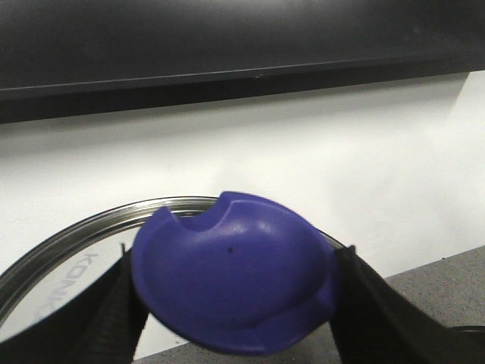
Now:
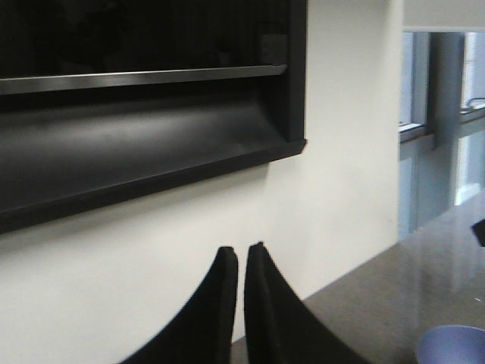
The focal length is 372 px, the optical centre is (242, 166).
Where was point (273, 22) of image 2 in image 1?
out of view
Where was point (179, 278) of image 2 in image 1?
[330, 202]
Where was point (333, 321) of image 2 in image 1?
out of view
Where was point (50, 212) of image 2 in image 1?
[219, 87]
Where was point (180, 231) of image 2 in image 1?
[341, 147]
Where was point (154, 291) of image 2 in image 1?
[301, 210]
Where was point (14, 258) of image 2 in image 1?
[168, 142]
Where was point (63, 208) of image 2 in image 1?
[233, 85]
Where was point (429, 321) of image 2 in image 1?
out of view
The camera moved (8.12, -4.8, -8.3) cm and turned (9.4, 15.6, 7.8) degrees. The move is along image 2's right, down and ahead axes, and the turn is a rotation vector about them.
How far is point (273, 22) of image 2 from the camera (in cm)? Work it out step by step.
Same point in image 1: out of view, so can't triangulate
Depth ≈ 48.4 cm
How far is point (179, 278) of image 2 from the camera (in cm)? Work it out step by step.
Same point in image 1: (330, 202)
Lens distortion: small
Corrected for the turn = (330, 202) rotated by (-9.4, -15.6, -7.8) degrees = (236, 258)
Parallax in x = 236 − 179 = 57 px
Pixels from centre = 236 − 242 = -6 px
Depth = (focal length × move right − pixels from centre × move ahead) ÷ parallax = (372 × 8.12 − (-6) × (-8.3)) ÷ 57 = (3020.64 − 49.8) ÷ 57 = 2970.84 ÷ 57 = 52.1 cm
